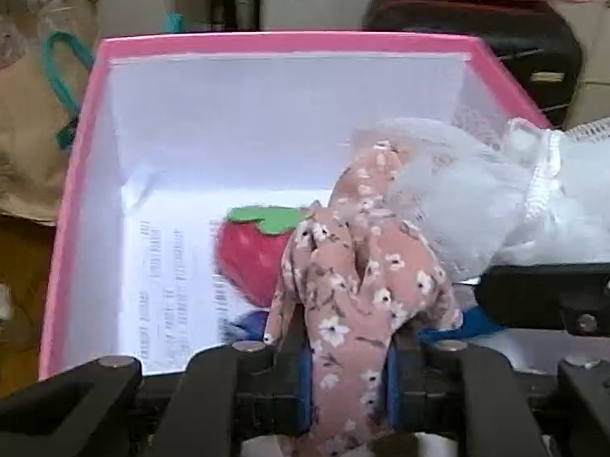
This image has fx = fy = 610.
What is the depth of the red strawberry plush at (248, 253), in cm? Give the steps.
Actual size: about 4.5 cm
Opposite edges: (235, 289), (268, 205)
Size in pixels = sqrt((268 - 235)^2 + (289 - 205)^2) = 90 px
Depth = focal length * actual size / size in pixels = 610 * 4.5 / 90 = 30.5 cm
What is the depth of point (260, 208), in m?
0.308
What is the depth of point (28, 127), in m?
0.883
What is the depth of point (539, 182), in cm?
15.0
